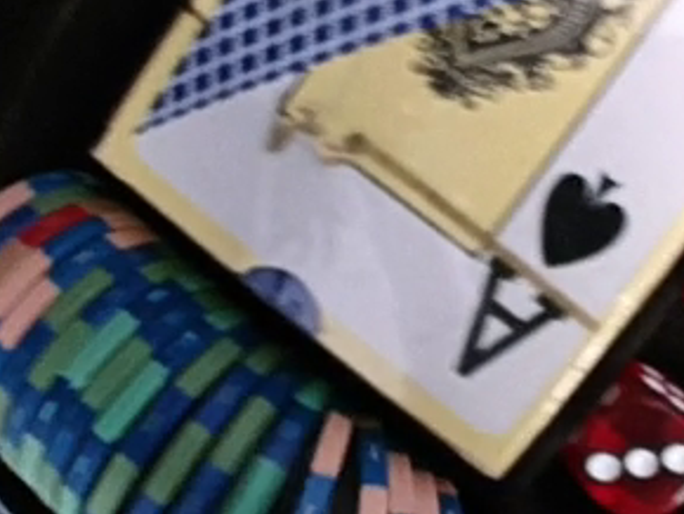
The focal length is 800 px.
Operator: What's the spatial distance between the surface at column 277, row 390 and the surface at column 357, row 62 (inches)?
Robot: Around 1.5 inches
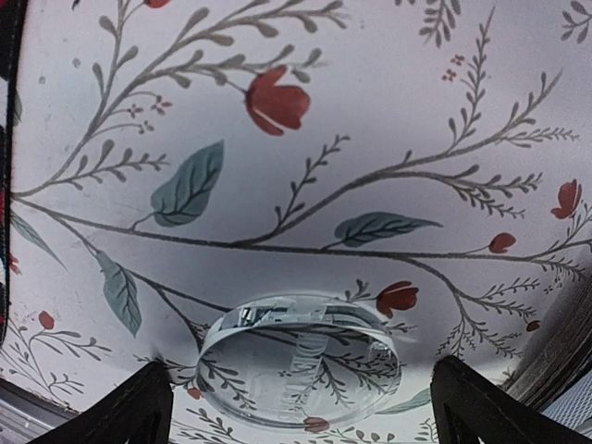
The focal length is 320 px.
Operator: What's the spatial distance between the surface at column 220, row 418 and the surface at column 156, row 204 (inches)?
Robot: Around 3.7 inches
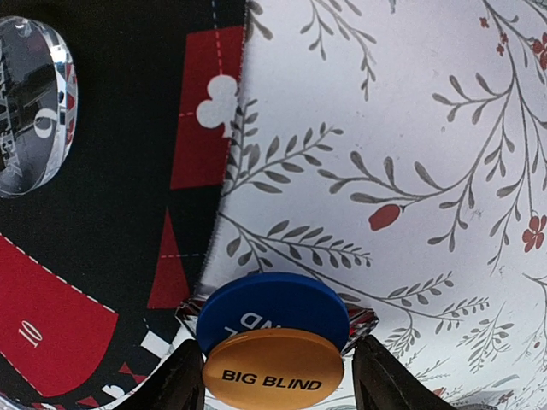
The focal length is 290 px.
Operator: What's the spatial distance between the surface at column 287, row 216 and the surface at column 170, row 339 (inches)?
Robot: Around 2.7 inches
